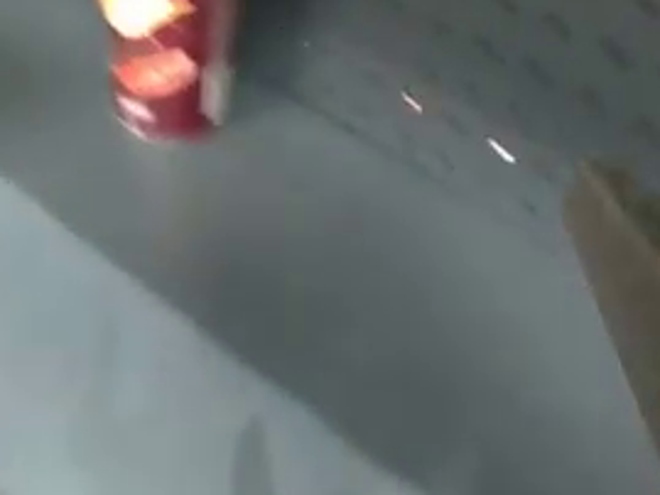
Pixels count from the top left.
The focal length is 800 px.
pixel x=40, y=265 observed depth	15.1 inches
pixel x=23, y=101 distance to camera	17.2 inches
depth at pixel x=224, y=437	13.9 inches
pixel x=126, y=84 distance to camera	15.9 inches
